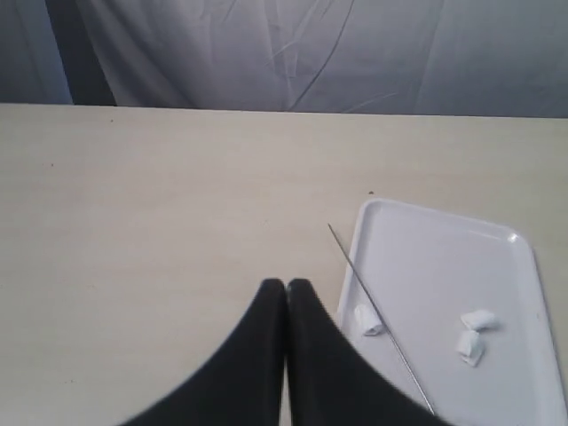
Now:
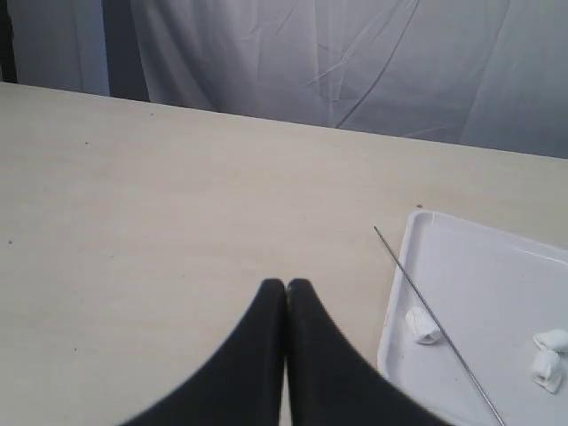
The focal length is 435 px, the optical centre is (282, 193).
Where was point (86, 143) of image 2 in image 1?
[52, 165]
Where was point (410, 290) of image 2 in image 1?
[358, 286]
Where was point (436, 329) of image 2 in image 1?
[377, 323]
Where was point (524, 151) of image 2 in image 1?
[476, 107]
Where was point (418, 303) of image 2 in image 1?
[364, 299]
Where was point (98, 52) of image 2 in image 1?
[49, 45]
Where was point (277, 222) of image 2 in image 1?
[240, 230]
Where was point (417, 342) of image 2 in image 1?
[363, 334]
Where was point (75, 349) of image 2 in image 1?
[73, 382]
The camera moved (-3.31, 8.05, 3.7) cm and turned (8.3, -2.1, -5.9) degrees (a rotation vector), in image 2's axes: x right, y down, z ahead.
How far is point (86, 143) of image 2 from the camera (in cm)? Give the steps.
Same point in image 1: (52, 165)
Lens distortion: small
With the camera's turn undone = (52, 165) rotated by (-8.3, 2.1, 5.9) degrees = (73, 206)
Shift in y = 206 - 143 = 63 px
Pixels from centre = 206 - 193 = 13 px
Depth = (focal length × move down - pixels from centre × move ahead) / shift = (435 × 8.05 - 13 × 3.7) / 63 = (3501.75 - 48.1) / 63 = 3453.65 / 63 = 54.8 cm
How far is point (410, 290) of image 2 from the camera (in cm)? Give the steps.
Same point in image 1: (358, 286)
Lens distortion: small
With the camera's turn undone = (358, 286) rotated by (-8.3, 2.1, 5.9) degrees = (364, 364)
Shift in y = 364 - 290 = 74 px
Pixels from centre = 364 - 193 = 171 px
Depth = (focal length × move down - pixels from centre × move ahead) / shift = (435 × 8.05 - 171 × 3.7) / 74 = (3501.75 - 632.7) / 74 = 2869.05 / 74 = 38.8 cm
